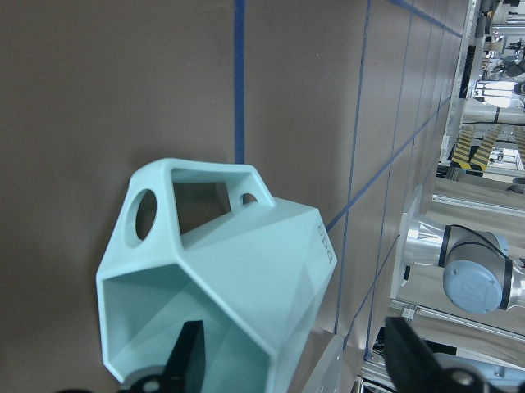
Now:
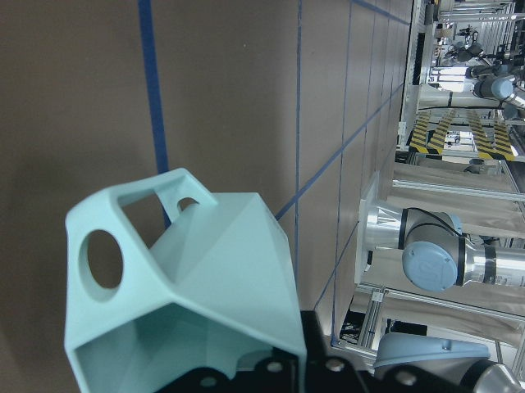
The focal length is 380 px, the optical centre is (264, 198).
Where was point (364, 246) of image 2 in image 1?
[403, 261]
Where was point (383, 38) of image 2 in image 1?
[436, 49]
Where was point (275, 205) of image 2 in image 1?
[327, 214]
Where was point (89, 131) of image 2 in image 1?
[184, 134]
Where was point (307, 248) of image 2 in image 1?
[352, 259]
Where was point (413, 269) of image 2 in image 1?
[455, 289]
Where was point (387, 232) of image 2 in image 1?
[428, 248]
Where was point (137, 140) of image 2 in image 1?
[221, 144]
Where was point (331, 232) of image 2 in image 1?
[374, 244]
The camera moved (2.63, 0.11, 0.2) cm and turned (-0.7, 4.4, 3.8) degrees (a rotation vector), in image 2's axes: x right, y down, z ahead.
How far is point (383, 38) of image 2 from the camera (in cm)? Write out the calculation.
Same point in image 1: (436, 49)
Lens distortion: small
Without the rotation = (436, 49) rotated by (0.7, -4.4, -3.8) degrees = (393, 38)
Shift in x = 393 - 383 = 10 px
Pixels from centre = 393 - 264 = 129 px
Depth = (focal length × move right - pixels from centre × move ahead) / shift = (380 × 2.63 - 129 × 0.2) / 10 = (999.4 - 25.8) / 10 = 973.6 / 10 = 97.4 cm
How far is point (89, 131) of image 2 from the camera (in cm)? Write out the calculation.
Same point in image 1: (184, 134)
Lens distortion: small
Without the rotation = (184, 134) rotated by (0.7, -4.4, -3.8) degrees = (148, 134)
Shift in x = 148 - 89 = 59 px
Pixels from centre = 148 - 264 = -116 px
Depth = (focal length × move right - pixels from centre × move ahead) / shift = (380 × 2.63 - (-116) × 0.2) / 59 = (999.4 - (-23.2)) / 59 = 1022.6 / 59 = 17.3 cm
